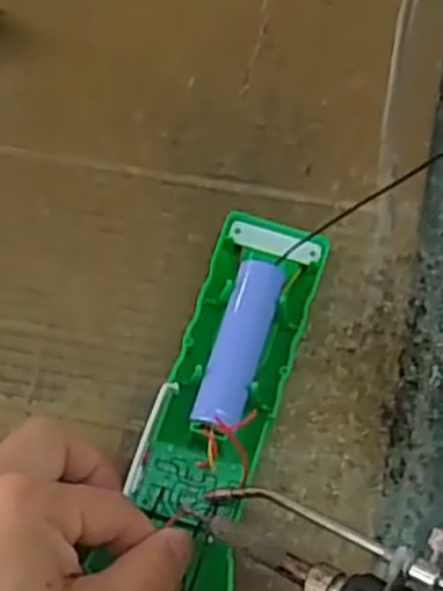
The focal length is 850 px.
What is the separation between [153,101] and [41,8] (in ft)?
0.210

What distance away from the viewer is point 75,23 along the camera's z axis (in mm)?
376

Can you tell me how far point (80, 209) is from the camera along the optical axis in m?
0.352

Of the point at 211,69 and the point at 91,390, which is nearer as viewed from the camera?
the point at 91,390

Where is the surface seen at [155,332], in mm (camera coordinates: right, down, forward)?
(-26, 15, 337)

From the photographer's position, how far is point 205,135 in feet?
1.187

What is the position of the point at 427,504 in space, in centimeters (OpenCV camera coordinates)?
(7.9, 8.0, 32.1)

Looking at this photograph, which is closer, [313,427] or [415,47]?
[313,427]

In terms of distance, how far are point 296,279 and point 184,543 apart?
111 mm

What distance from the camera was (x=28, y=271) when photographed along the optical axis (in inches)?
13.50

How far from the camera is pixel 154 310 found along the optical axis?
1.113 feet

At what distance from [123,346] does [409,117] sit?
0.482ft

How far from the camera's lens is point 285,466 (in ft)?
1.047

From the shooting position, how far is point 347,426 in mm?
324

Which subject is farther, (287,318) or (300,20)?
(300,20)

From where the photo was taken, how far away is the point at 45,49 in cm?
37.3

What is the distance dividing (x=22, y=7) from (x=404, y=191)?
177 mm

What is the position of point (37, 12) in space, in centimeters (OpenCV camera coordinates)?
(-7.8, -11.7, 37.7)

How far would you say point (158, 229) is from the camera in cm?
35.0

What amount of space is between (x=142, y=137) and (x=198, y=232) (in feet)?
0.154

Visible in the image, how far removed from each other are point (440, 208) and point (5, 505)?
212 mm
